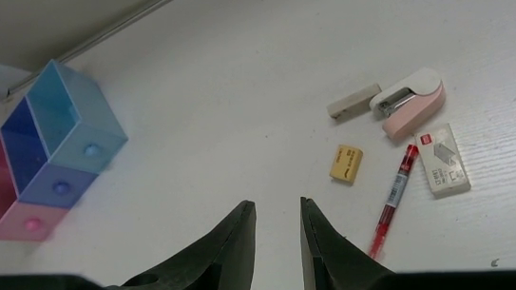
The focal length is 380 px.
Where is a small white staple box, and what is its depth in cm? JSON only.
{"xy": [444, 167], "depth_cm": 31.0}
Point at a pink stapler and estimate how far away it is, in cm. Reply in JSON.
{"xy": [410, 101], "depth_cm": 32.9}
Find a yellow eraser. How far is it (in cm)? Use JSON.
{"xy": [349, 156], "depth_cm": 35.6}
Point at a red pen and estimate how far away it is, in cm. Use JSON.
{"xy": [410, 156], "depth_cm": 33.4}
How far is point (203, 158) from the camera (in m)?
0.461
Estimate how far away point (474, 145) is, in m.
0.317
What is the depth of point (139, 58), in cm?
58.5
